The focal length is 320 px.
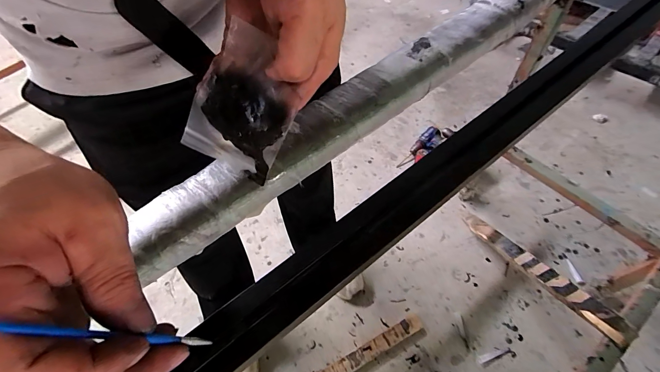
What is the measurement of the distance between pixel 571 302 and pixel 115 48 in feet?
2.98

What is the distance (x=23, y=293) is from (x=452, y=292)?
1.02 metres

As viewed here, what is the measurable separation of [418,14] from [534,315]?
185.1 cm

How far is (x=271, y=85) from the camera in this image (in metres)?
0.23

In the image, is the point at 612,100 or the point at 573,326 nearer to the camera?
the point at 573,326

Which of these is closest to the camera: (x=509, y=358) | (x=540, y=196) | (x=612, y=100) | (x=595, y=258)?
(x=509, y=358)

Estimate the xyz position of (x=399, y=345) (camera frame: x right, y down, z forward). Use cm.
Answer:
(19.7, 45.3, 91.0)

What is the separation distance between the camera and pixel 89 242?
0.15m

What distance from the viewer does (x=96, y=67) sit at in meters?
0.35

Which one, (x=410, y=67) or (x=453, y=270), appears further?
(x=453, y=270)

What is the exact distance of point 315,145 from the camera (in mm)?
337

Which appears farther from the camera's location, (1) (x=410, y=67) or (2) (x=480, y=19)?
(2) (x=480, y=19)

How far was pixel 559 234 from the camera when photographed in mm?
1059

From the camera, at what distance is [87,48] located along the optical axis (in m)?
0.33

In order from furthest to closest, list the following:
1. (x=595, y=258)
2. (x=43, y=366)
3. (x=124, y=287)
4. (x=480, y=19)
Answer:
(x=595, y=258) > (x=480, y=19) > (x=124, y=287) > (x=43, y=366)

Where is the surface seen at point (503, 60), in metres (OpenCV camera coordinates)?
(0.844, -0.609, 1.561)

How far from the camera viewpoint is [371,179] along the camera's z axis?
124.4cm

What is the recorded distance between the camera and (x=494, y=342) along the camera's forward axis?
2.928 feet

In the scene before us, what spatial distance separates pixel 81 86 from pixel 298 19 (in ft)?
1.02

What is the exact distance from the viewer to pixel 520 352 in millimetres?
879

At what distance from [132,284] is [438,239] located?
1.03 metres

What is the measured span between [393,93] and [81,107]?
0.37m

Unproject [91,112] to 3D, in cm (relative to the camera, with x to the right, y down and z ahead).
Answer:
(-28.3, -8.7, 38.2)
